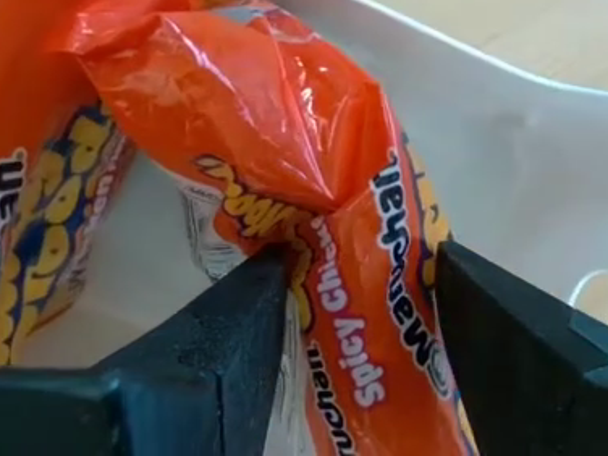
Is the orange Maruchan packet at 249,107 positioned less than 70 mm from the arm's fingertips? yes
